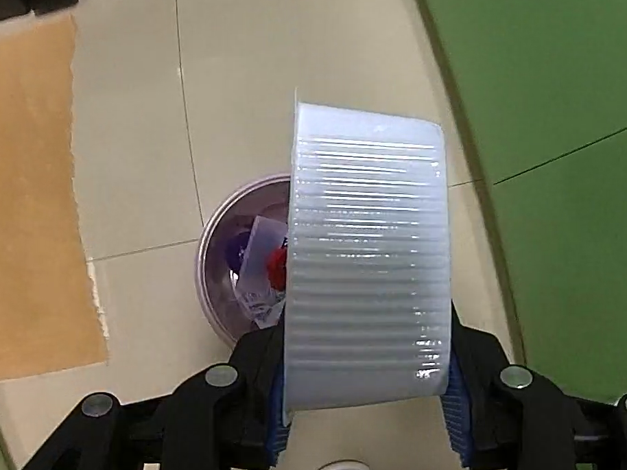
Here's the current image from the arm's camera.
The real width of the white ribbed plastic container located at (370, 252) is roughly 3.5 cm.
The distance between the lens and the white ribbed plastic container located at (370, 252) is 8.7 cm.
